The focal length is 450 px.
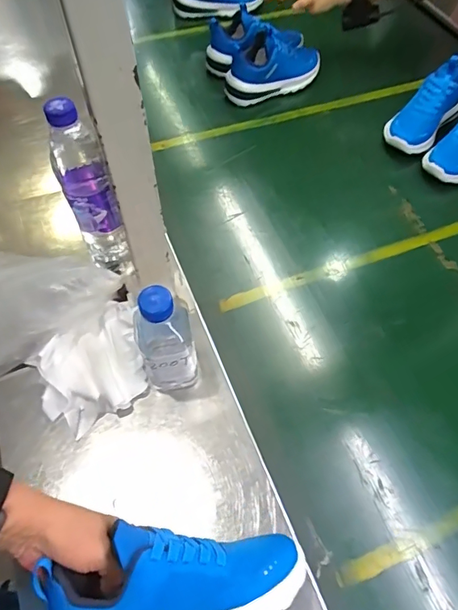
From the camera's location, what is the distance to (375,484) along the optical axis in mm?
507

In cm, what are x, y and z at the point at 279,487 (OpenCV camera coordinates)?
(5.6, 20.2, 50.1)

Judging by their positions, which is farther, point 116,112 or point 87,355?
point 87,355

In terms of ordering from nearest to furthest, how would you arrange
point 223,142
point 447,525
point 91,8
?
point 91,8 → point 447,525 → point 223,142

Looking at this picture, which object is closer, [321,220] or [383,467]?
[383,467]

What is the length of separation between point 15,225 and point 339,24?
745 millimetres

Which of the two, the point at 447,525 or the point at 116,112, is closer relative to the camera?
the point at 116,112

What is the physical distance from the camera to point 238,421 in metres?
0.516

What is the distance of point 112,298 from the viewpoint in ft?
1.871

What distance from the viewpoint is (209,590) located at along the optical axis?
343 millimetres

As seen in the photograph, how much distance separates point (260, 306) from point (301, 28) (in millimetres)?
621

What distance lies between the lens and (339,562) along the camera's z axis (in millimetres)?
466

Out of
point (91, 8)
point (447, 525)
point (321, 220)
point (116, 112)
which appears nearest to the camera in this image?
point (91, 8)

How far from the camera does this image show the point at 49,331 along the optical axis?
53.7 centimetres

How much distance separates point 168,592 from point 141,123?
0.357 m

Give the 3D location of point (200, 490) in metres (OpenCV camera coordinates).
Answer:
(-0.031, 0.203, 0.495)

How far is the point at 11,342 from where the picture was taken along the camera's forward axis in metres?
0.546

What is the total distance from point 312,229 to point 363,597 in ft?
1.581

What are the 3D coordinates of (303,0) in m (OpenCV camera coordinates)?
(0.126, -0.514, 0.763)

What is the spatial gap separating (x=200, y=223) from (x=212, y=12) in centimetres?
49.5

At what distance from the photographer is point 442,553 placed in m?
0.471

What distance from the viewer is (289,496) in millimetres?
497

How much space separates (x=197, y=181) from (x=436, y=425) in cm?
52.9
